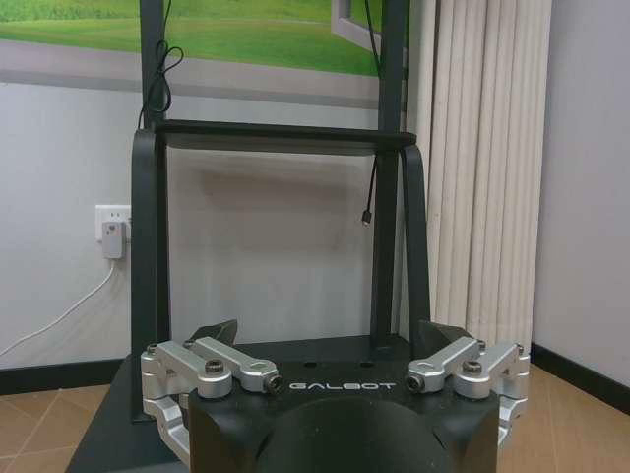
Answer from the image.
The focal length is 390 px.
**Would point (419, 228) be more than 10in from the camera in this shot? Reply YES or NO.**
YES

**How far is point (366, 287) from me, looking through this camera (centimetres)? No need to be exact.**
~109cm

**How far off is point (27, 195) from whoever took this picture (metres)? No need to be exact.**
~0.84m

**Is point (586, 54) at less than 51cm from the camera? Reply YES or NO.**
NO

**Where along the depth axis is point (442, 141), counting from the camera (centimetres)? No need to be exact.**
~93cm

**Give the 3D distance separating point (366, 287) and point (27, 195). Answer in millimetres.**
~855mm

